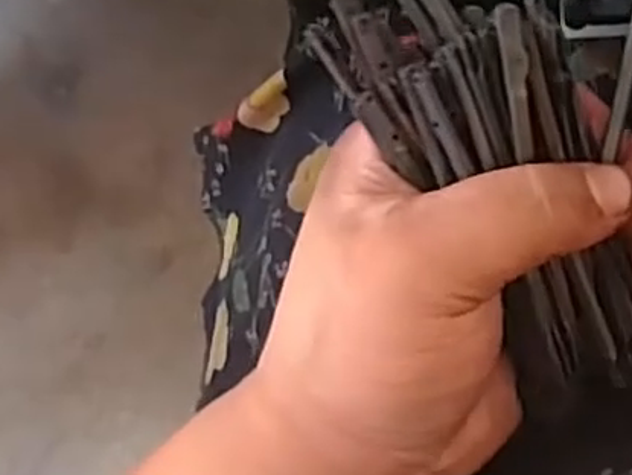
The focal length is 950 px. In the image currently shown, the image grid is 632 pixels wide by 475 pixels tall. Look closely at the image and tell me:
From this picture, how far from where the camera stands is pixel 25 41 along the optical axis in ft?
3.141

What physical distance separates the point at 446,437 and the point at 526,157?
0.074 m

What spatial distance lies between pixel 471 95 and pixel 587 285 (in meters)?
0.061

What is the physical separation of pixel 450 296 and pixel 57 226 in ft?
2.506

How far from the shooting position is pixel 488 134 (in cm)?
22.0

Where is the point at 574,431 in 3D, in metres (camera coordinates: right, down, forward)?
(0.072, 0.054, 0.265)

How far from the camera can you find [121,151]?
3.094 feet

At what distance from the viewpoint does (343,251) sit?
0.740ft

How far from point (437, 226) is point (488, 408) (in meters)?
0.064

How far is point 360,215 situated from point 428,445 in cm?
6.2

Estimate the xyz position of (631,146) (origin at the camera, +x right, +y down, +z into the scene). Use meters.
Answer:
(0.079, -0.022, 0.229)

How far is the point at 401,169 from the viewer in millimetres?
233

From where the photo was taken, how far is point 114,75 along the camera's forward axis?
3.067 feet

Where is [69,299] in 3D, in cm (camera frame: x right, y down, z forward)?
(-22.6, 5.4, 94.4)

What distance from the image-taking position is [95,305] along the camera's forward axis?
955 millimetres

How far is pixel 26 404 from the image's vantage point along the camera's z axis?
3.156 ft

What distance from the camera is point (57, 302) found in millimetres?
940

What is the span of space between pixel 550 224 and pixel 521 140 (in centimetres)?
2.3
